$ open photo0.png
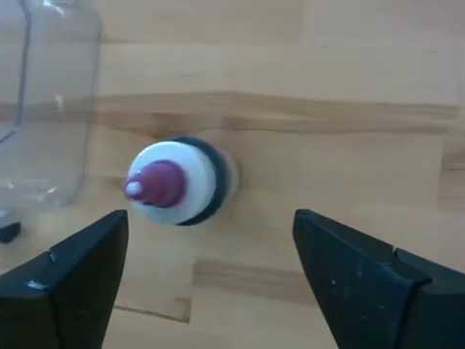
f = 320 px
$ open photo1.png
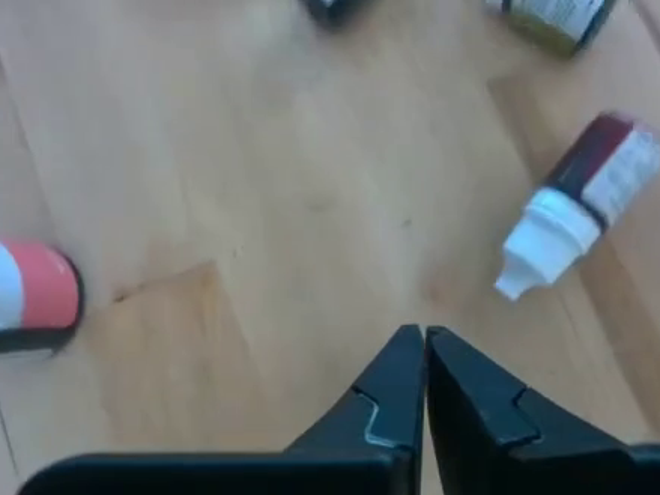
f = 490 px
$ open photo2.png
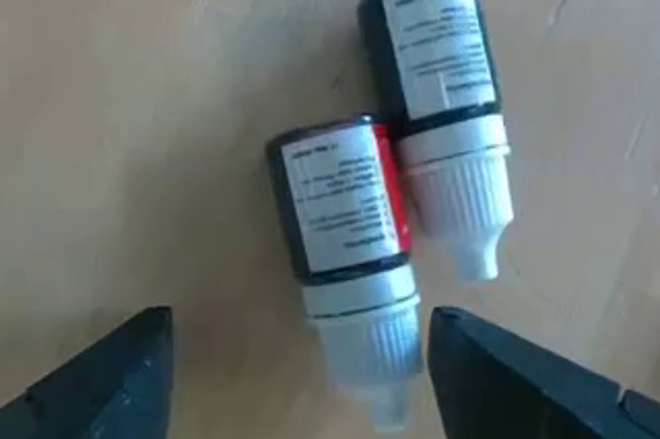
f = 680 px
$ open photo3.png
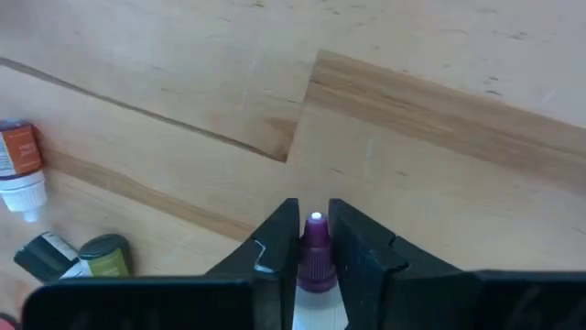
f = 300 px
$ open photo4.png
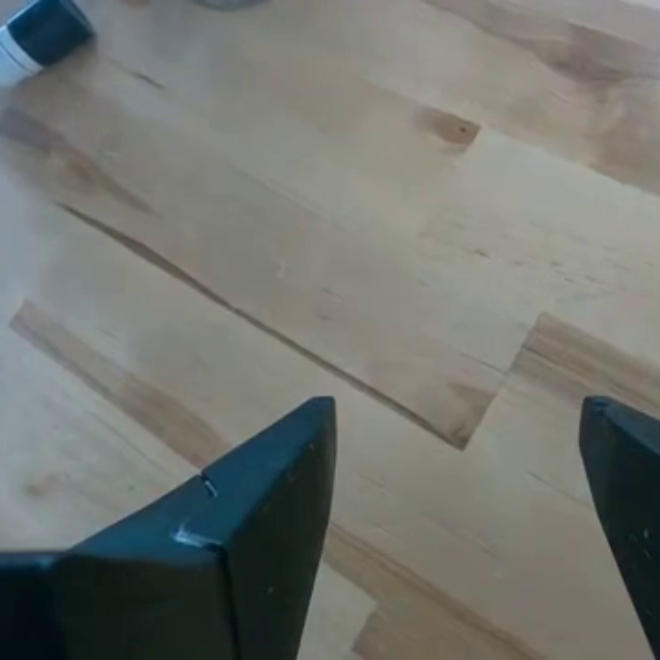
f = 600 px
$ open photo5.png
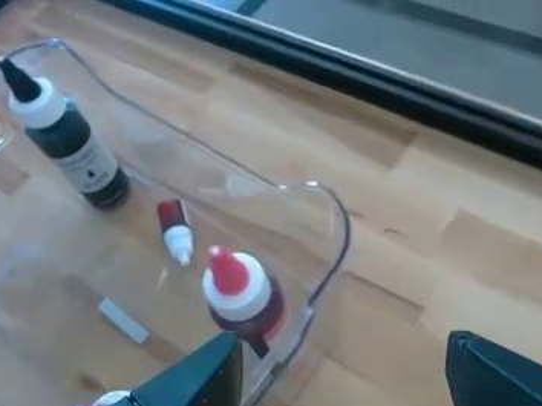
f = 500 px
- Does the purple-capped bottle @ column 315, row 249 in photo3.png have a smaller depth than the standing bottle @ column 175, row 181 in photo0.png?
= Yes
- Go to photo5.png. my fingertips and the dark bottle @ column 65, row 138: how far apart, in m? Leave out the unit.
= 0.275
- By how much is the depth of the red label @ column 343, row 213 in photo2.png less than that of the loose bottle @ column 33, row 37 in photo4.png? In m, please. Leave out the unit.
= 0.117
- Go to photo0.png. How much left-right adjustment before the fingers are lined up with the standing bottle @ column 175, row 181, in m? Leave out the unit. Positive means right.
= -0.016
